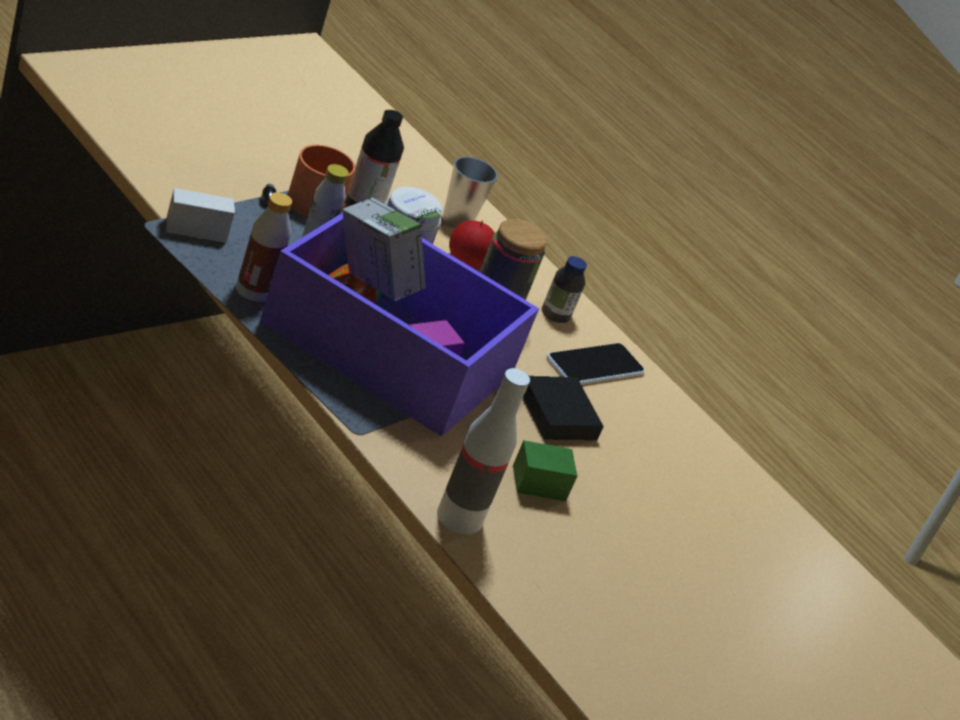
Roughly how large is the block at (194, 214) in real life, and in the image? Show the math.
Actual size ≈ 8.9 cm
Opposite edges: (168, 209), (231, 221)
Size in pixels = √((231 − 168)² + (221 − 209)²) = 64 px
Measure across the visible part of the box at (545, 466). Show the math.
Actual size ≈ 6.6 cm
Opposite edges: (540, 496), (549, 445)
Size in pixels = √((549 − 540)² + (496 − 445)²) = 52 px
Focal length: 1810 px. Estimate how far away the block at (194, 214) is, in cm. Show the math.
Distance = focal length × actual size ÷ size in pixels = 1810 × 8.9 ÷ 64 = 251.7 cm
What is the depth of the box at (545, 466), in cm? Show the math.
Distance = focal length × actual size ÷ size in pixels = 1810 × 6.6 ÷ 52 = 229.7 cm
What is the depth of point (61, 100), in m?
2.733
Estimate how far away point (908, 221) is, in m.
4.720
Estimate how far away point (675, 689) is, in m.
2.136
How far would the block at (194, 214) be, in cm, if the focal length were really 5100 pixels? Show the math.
Distance = focal length × actual size ÷ size in pixels = 5100 × 8.9 ÷ 64 = 709.2 cm
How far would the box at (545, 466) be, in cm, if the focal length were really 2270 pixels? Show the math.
Distance = focal length × actual size ÷ size in pixels = 2270 × 6.6 ÷ 52 = 288.1 cm
